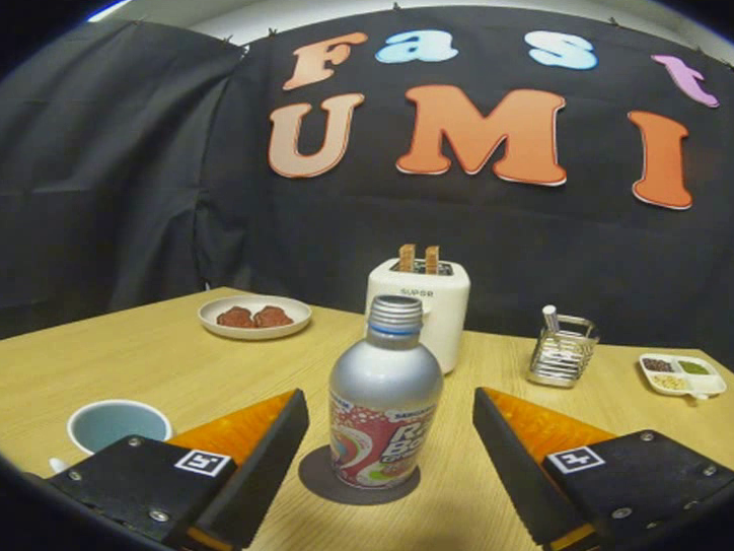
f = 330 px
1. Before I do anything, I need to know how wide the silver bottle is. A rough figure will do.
Around 67 millimetres
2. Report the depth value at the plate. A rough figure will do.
Around 581 millimetres
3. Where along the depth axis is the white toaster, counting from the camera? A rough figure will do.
Around 411 millimetres
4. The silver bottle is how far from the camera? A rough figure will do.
Around 175 millimetres
